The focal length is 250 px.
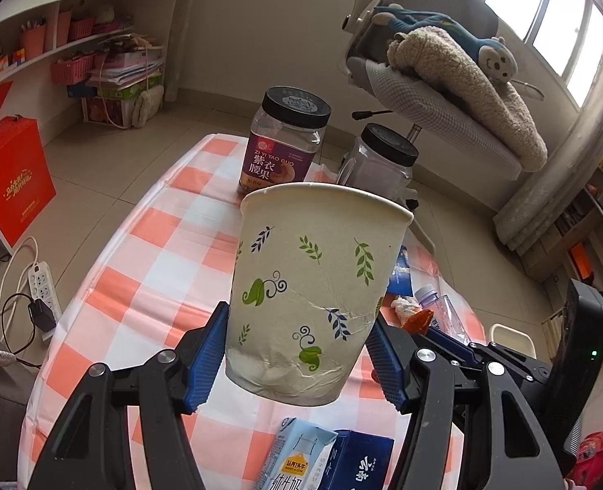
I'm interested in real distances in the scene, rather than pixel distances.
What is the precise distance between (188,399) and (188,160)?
44.1 cm

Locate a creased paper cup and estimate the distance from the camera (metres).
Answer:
[314, 283], 0.086 metres

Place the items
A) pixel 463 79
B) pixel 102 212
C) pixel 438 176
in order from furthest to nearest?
pixel 438 176
pixel 102 212
pixel 463 79

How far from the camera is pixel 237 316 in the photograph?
0.316ft

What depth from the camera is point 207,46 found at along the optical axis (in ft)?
2.79

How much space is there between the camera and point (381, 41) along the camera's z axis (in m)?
0.51

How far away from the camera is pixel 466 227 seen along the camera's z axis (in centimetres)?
117.0

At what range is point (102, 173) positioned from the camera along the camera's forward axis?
0.66 meters

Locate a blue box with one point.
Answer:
(354,470)

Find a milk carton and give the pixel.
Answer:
(289, 465)

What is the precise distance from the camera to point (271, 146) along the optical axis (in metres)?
0.32

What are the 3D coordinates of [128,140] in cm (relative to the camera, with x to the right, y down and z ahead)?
(-70.4, -42.6, 80.0)

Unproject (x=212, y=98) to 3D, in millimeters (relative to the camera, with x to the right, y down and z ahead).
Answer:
(-441, -729, 1057)

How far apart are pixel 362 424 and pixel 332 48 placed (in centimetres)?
122.3

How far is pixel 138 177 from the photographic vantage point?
703 millimetres

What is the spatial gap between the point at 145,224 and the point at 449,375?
1.188 ft

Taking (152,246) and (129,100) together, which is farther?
(129,100)

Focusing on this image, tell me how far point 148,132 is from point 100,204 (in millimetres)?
456

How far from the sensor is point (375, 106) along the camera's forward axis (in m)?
1.04

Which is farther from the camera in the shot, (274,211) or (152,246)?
(152,246)
